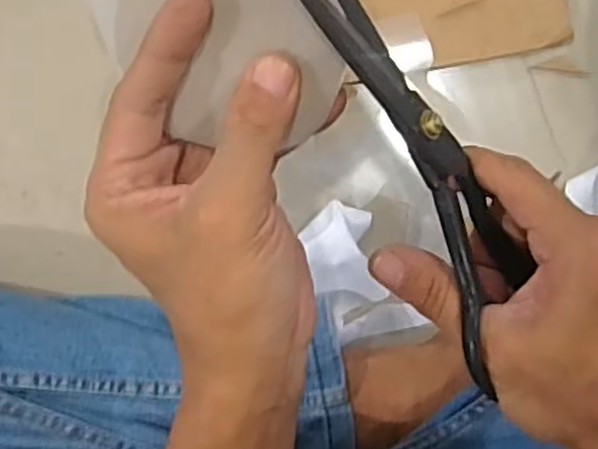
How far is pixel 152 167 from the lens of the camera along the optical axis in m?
0.29

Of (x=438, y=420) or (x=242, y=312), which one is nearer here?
(x=242, y=312)

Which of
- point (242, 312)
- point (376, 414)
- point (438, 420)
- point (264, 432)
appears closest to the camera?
point (242, 312)

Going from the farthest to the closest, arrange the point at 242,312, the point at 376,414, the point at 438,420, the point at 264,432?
the point at 376,414 > the point at 438,420 > the point at 264,432 > the point at 242,312

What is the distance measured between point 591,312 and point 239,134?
0.15 m

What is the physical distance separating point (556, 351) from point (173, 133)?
0.17m

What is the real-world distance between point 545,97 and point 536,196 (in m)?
0.25

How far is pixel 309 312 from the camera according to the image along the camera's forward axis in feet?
1.03

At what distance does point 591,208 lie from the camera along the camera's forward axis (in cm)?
50.3

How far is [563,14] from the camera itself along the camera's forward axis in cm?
50.2

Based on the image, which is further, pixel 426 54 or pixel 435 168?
pixel 426 54

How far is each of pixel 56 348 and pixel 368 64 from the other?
1.011 ft

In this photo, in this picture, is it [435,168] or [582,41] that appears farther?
[582,41]

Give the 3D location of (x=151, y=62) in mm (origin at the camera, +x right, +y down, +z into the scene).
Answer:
(-51, -58, 271)

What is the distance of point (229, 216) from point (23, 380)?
0.897 feet

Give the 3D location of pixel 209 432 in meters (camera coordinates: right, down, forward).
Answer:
(-0.034, 0.080, 0.298)

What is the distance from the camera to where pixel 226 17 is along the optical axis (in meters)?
0.28

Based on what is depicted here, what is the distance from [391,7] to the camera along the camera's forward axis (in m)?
0.51

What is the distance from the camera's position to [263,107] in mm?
277

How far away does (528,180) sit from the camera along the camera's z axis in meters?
0.29

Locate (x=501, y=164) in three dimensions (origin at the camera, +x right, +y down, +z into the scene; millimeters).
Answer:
(85, -25, 304)

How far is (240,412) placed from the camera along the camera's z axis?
295 millimetres

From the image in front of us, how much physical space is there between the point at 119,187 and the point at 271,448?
122mm
